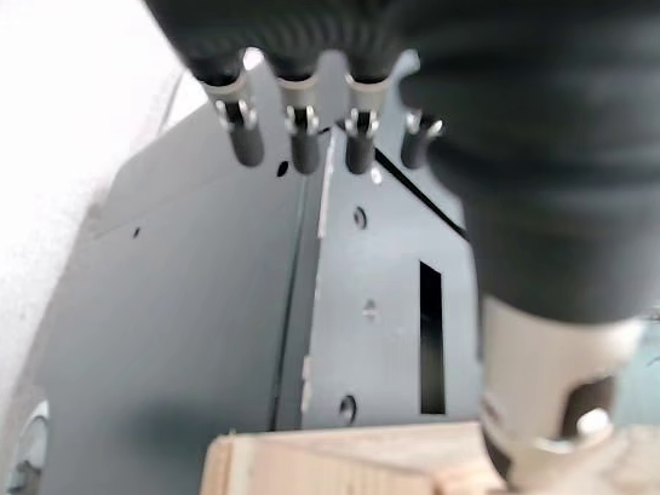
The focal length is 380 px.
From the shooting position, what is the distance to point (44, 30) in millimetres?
555

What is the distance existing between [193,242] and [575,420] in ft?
0.81

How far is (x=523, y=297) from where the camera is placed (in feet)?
0.19

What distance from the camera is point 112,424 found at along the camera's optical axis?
0.790ft

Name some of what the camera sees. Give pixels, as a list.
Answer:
- dark table [199,310]

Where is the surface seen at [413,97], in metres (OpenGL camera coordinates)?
(0.014, 0.024, -0.062)

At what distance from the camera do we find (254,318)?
18.4 centimetres

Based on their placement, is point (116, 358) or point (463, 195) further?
point (116, 358)

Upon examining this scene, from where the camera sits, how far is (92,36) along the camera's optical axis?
0.61 metres

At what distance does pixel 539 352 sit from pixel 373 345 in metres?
0.13

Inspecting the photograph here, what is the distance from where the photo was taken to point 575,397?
0.06 meters

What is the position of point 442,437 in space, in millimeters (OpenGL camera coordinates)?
(43, -73, -140)

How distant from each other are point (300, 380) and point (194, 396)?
74mm

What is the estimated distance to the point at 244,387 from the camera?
0.17 m

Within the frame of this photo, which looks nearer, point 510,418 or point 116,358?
point 510,418

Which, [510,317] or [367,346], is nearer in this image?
[510,317]

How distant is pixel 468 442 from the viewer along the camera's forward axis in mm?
133
